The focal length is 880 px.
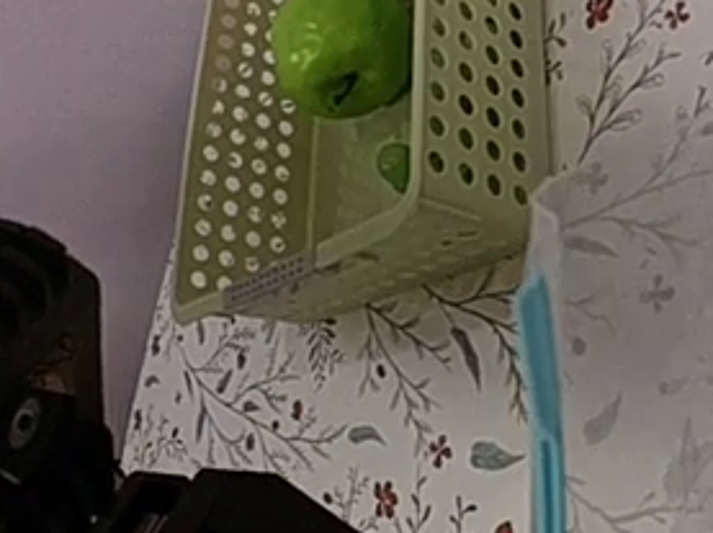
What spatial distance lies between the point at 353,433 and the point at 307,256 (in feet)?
0.431

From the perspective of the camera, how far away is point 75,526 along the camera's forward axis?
0.401 ft

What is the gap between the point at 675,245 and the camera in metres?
0.301

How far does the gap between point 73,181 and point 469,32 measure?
45.5 centimetres

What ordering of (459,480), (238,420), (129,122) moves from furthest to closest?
1. (129,122)
2. (238,420)
3. (459,480)

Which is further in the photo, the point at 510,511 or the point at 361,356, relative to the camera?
the point at 361,356

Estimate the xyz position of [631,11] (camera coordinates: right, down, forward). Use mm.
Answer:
(114, -109, 348)

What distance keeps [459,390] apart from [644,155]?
5.27 inches

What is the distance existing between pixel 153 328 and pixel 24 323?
62.1 centimetres

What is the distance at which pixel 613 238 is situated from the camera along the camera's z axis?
0.326 m

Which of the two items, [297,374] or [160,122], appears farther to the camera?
[160,122]

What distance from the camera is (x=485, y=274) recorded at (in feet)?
1.280

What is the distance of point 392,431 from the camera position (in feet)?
1.391

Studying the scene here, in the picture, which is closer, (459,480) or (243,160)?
(459,480)

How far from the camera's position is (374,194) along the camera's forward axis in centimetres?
46.9

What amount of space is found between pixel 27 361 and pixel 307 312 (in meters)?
0.364

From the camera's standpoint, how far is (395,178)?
0.404m

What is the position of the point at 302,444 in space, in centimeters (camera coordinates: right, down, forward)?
(-3.2, 9.9, 48.9)

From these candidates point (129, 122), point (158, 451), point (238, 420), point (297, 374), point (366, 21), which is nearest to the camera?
point (366, 21)

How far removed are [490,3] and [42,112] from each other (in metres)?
0.442

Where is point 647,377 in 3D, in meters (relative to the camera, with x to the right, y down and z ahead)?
(0.101, 0.039, 0.293)

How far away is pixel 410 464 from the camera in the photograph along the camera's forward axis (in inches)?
16.02

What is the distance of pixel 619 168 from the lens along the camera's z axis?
0.336m
